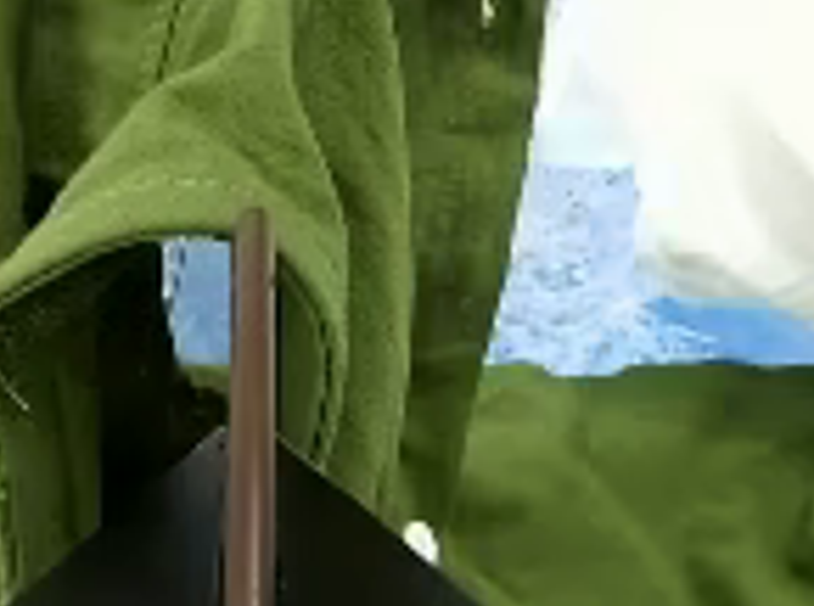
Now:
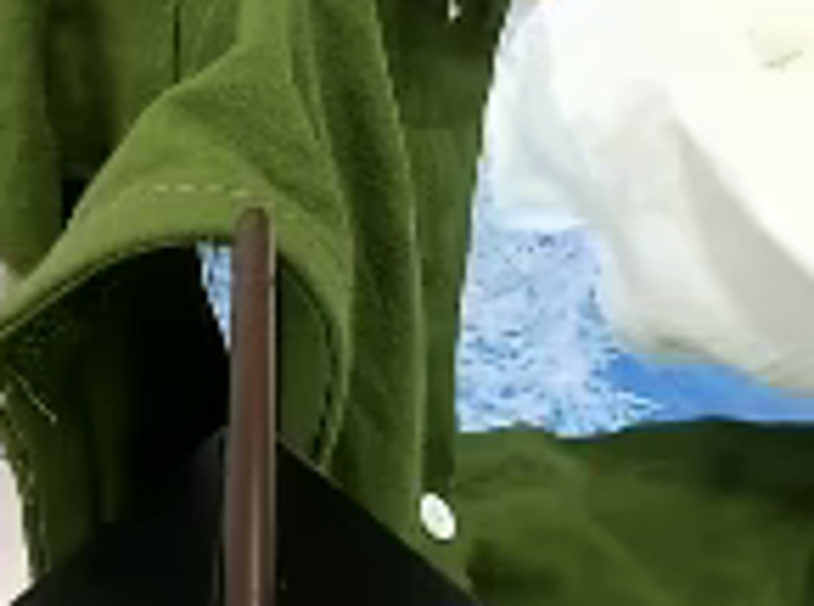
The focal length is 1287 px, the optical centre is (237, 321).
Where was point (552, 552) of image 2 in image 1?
[531, 486]
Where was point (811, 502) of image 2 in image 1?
[810, 445]
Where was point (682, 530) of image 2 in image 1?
[670, 470]
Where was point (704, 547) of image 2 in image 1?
[691, 487]
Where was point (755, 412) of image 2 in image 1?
[766, 356]
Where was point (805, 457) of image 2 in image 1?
[811, 400]
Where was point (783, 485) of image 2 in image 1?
[783, 428]
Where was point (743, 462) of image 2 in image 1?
[745, 405]
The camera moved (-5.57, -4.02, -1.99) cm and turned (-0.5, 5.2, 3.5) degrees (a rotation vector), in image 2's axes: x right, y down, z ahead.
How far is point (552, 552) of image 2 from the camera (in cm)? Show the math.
Same point in image 1: (531, 486)
Lens distortion: small
Corrected for the turn = (531, 486) rotated by (0.5, -5.2, -3.5) degrees = (419, 458)
Disparity in x = 419 - 552 = -133 px
Pixels from centre = 419 - 237 = 182 px
Depth = (focal length * move right - pixels from centre * move ahead) / disparity = (1287 * (-5.57) - 182 * (-1.99)) / (-133) = (-7168.59 - (-362.18)) / (-133) = -6806.41 / (-133) = 51.2 cm
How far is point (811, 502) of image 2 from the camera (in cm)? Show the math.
Same point in image 1: (810, 445)
Lens distortion: small
Corrected for the turn = (810, 445) rotated by (0.5, -5.2, -3.5) degrees = (681, 399)
Disparity in x = 681 - 811 = -130 px
Pixels from centre = 681 - 237 = 444 px
Depth = (focal length * move right - pixels from centre * move ahead) / disparity = (1287 * (-5.57) - 444 * (-1.99)) / (-130) = (-7168.59 - (-883.56)) / (-130) = -6285.03 / (-130) = 48.3 cm
